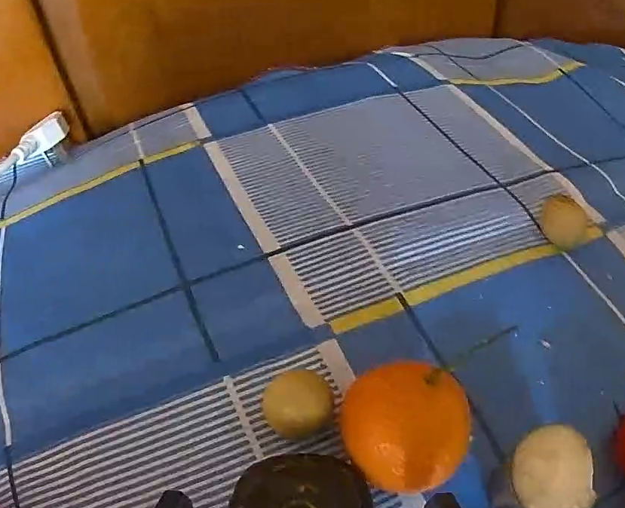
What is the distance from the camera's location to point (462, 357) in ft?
0.560

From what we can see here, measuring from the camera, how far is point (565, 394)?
158mm

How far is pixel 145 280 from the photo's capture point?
20.1 centimetres

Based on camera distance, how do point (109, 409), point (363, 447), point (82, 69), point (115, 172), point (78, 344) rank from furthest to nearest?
1. point (82, 69)
2. point (115, 172)
3. point (78, 344)
4. point (109, 409)
5. point (363, 447)

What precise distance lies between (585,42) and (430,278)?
1.589ft

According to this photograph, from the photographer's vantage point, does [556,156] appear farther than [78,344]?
Yes

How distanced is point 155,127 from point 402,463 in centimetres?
26.5

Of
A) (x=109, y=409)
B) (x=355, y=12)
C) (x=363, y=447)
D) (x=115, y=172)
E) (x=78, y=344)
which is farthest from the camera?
(x=355, y=12)

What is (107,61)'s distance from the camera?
29.3cm

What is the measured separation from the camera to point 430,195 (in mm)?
236

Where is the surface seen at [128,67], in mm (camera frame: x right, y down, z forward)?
(-130, -145, 304)

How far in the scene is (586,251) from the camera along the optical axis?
0.694 feet

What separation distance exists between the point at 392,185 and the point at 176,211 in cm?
11.1

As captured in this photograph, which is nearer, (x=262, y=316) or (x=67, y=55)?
(x=262, y=316)

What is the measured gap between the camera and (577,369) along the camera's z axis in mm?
166

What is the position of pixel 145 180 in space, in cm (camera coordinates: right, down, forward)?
(-9.4, -4.6, 25.4)

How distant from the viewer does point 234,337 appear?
7.03 inches

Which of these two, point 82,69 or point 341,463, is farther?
point 82,69

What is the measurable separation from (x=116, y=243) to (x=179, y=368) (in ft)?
0.281

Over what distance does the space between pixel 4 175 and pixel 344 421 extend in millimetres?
303

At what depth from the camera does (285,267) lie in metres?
0.203

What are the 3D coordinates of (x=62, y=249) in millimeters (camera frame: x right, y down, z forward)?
(-130, -9, 220)

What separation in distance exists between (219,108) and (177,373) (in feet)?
0.649
